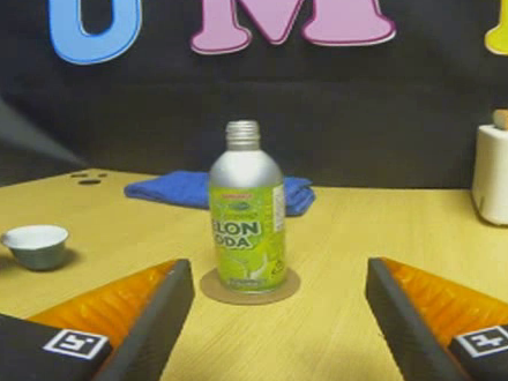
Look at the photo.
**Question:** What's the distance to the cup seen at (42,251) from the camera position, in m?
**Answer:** 0.344

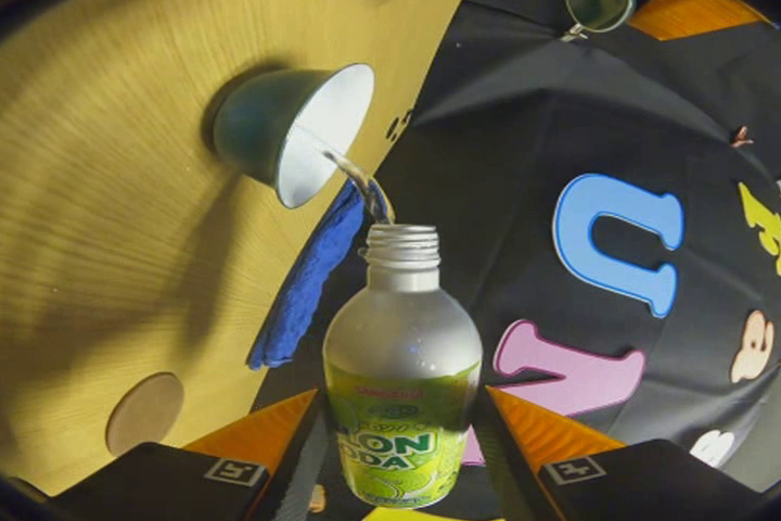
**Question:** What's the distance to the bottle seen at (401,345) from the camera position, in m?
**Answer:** 0.114

